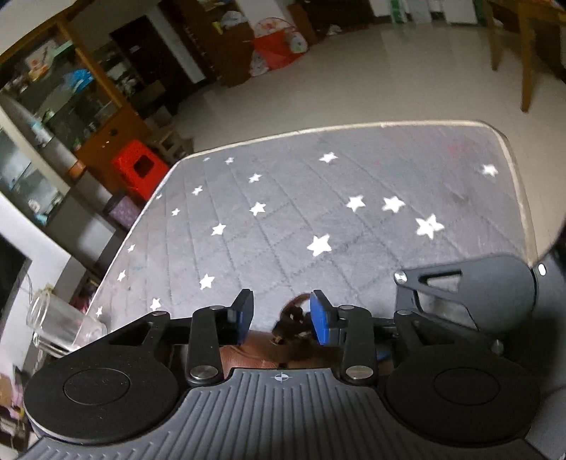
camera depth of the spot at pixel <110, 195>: 2.00 meters
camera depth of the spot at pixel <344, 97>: 1.91 meters
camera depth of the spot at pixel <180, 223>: 0.42 meters
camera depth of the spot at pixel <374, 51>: 2.34 meters
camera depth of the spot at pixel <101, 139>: 1.89 meters
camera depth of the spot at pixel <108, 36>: 2.85 meters
